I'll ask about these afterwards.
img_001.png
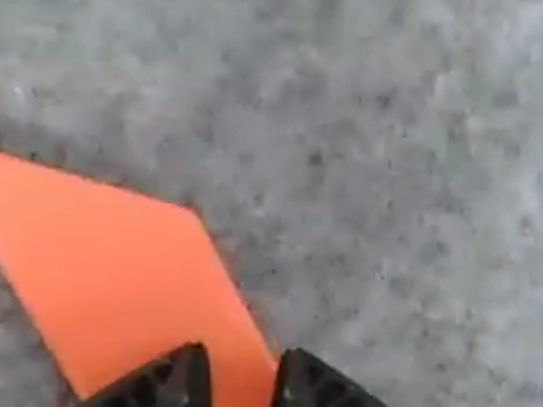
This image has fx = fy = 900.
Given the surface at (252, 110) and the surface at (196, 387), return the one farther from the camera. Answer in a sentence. Depth comparison of the surface at (252, 110) and the surface at (196, 387): the farther is the surface at (252, 110).
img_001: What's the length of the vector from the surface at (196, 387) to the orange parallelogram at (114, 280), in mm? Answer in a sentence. As the crow flies, the surface at (196, 387) to the orange parallelogram at (114, 280) is 21 mm.
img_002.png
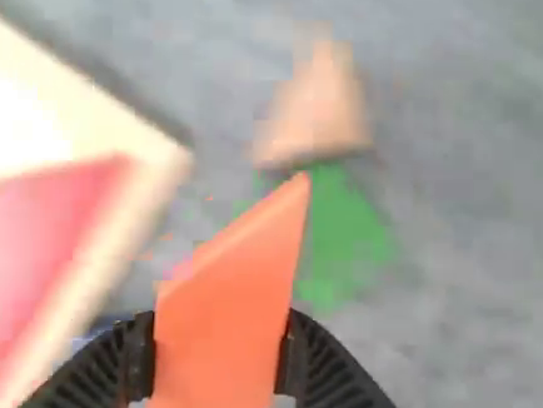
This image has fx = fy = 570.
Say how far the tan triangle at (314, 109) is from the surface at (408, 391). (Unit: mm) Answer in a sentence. Measured in 3D, the distance from the tan triangle at (314, 109) to the surface at (408, 391) is 112 mm.
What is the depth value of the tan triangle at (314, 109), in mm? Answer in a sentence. The z-distance from the camera to the tan triangle at (314, 109) is 177 mm.
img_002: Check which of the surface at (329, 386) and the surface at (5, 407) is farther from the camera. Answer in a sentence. Comparing the surface at (5, 407) and the surface at (329, 386), the more distant object is the surface at (5, 407).
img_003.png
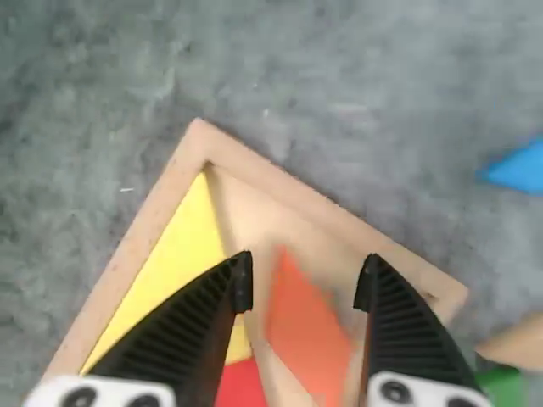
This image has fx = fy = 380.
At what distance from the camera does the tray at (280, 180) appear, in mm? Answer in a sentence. The tray at (280, 180) appears at a camera distance of 138 mm.
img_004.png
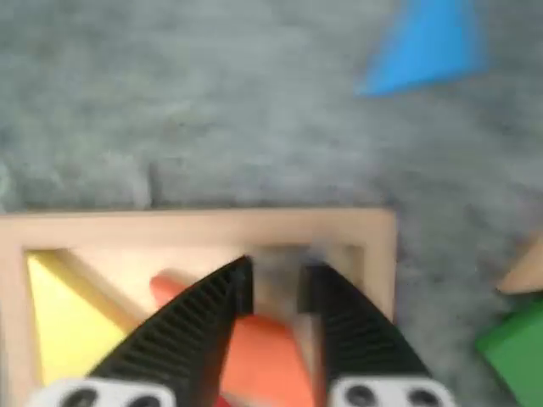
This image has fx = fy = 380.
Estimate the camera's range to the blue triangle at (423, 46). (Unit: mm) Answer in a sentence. The distance between the lens and the blue triangle at (423, 46) is 121 mm.
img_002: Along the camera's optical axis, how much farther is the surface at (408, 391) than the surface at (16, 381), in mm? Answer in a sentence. The camera's distance to the surface at (408, 391) is greater than its distance to the surface at (16, 381) by 29 mm.
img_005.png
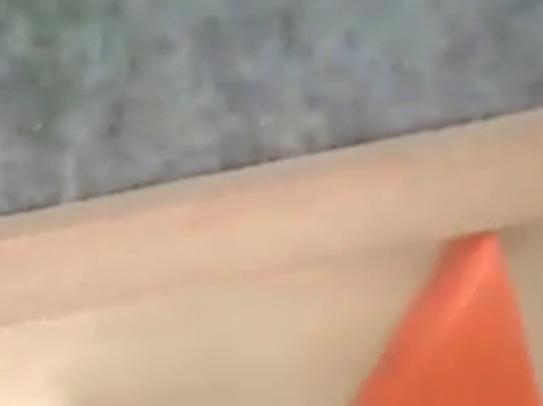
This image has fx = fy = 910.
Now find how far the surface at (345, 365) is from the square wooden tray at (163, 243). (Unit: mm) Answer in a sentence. The actual distance between the square wooden tray at (163, 243) and the surface at (345, 365) is close to 34 mm.
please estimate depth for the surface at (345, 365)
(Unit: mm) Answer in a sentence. The surface at (345, 365) lies at roughly 132 mm from the camera.
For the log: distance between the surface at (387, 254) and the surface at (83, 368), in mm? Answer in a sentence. Going straight from the surface at (387, 254) to the surface at (83, 368) covers 45 mm.
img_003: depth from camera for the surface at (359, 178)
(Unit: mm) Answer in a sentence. In camera coordinates, the surface at (359, 178) has a depth of 149 mm.
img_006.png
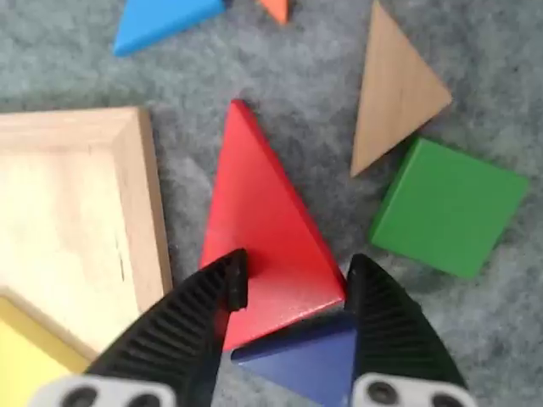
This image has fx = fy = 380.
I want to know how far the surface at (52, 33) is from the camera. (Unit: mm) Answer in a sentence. The surface at (52, 33) is at a depth of 121 mm.
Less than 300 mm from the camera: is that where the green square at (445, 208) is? Yep
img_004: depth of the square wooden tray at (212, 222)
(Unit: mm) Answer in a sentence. The camera is separated from the square wooden tray at (212, 222) by 127 mm.
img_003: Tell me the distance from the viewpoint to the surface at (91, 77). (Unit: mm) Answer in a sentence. Along the camera's viewing axis, the surface at (91, 77) is 129 mm out.
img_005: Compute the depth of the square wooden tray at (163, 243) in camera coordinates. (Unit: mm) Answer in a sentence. The square wooden tray at (163, 243) appears at a camera distance of 117 mm.
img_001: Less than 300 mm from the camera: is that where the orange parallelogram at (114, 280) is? Yep
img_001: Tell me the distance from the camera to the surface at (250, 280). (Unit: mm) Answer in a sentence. The camera is separated from the surface at (250, 280) by 140 mm.
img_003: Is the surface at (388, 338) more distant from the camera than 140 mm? Nope
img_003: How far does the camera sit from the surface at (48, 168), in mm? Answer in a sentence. The distance from the camera to the surface at (48, 168) is 128 mm.
